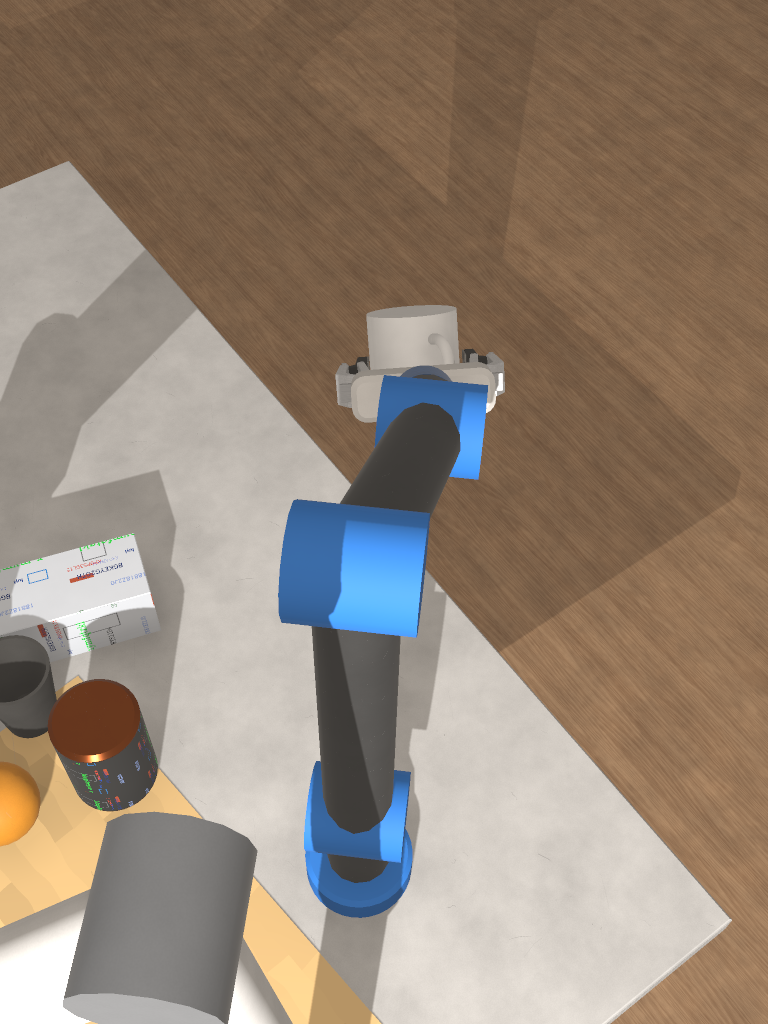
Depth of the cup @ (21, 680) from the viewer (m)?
1.088 metres
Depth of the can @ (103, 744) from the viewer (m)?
0.960 metres
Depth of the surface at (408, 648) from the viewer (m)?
1.141 metres
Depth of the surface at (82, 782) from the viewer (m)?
0.994 metres
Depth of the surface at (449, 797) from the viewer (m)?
1.055 metres
